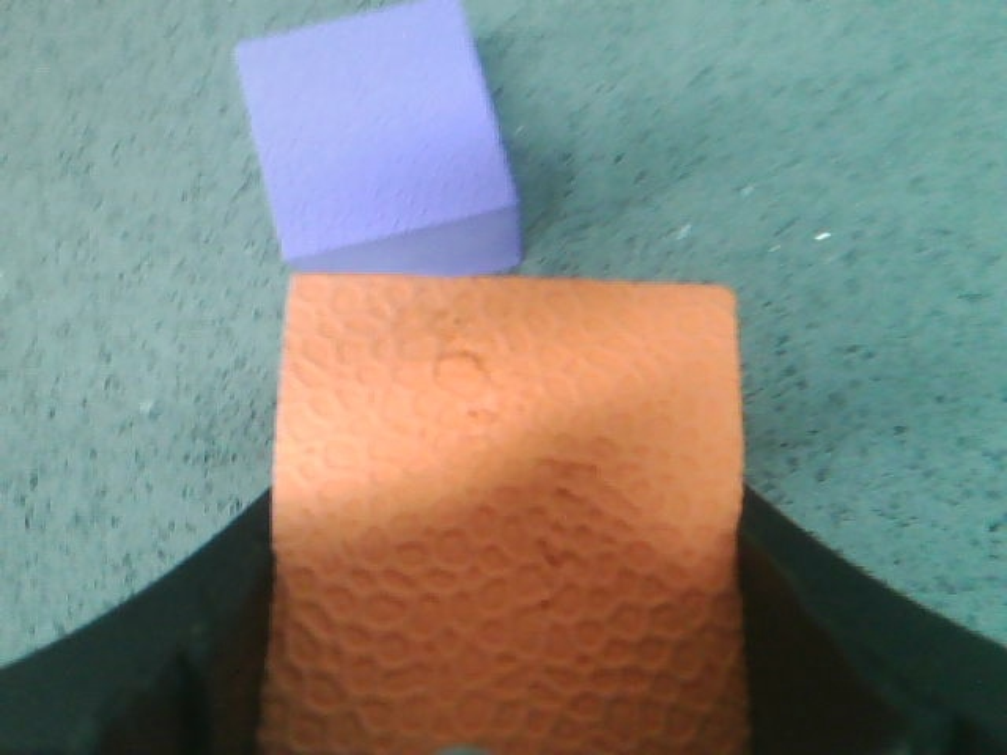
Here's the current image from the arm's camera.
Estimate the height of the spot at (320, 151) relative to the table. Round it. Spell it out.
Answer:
Six centimetres.
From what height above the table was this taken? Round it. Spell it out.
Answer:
Twenty-four centimetres.
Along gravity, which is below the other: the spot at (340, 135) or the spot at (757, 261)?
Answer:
The spot at (757, 261).
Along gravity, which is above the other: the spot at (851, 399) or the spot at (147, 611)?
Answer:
The spot at (147, 611).
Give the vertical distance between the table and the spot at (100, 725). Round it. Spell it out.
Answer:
Eighteen centimetres.
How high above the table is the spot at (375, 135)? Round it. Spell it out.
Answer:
Six centimetres.
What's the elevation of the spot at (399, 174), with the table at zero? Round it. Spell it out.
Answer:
Six centimetres.
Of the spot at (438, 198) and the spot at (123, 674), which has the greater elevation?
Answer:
The spot at (123, 674).
